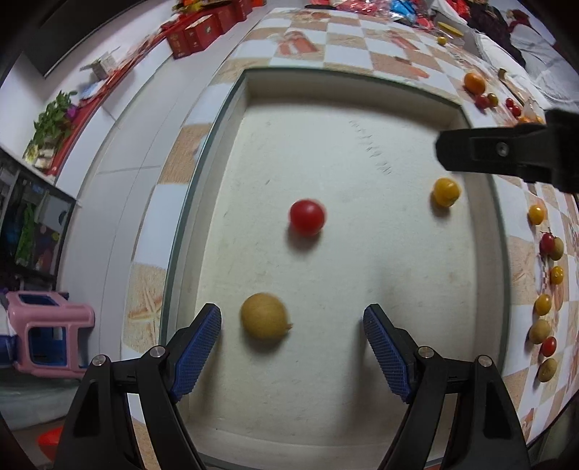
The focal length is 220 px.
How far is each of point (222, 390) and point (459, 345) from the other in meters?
0.166

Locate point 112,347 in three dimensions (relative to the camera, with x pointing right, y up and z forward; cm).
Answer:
(-77.5, -43.3, 65.5)

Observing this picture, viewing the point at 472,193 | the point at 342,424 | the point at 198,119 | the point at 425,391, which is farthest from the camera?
the point at 198,119

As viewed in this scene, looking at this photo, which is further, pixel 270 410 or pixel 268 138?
pixel 268 138

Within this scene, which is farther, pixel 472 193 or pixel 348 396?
pixel 472 193

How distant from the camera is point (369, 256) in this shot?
0.438 ft

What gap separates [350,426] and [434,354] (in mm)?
85

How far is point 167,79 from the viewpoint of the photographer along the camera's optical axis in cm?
107.0

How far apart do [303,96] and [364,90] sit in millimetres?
57

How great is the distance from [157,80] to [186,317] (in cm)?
186.0

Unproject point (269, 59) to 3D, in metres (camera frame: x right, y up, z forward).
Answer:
(-0.028, 0.231, 0.202)

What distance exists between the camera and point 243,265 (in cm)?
13.6

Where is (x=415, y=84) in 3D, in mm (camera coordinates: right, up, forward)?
(153, 201, 188)

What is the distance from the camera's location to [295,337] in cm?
12.4

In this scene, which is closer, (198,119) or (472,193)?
(472,193)

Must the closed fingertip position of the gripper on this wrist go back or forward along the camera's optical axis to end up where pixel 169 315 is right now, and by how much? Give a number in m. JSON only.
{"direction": "back", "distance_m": 0.029}

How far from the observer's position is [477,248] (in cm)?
13.1

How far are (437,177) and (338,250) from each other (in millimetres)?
108

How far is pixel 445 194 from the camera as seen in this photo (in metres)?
0.128

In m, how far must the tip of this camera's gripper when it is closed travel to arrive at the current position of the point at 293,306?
0.003

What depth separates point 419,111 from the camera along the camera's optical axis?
0.160 m

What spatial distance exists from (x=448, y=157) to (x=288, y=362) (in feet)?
0.447

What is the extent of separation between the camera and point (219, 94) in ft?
0.600

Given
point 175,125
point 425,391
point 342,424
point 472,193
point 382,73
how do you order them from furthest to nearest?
point 175,125 → point 382,73 → point 472,193 → point 342,424 → point 425,391

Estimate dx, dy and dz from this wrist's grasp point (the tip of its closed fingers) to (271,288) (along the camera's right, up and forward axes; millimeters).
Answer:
(-12, 10, 1)

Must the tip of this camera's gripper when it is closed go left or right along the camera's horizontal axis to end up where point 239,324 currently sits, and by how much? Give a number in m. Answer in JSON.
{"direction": "left", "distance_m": 0.032}

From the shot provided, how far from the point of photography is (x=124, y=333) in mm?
126
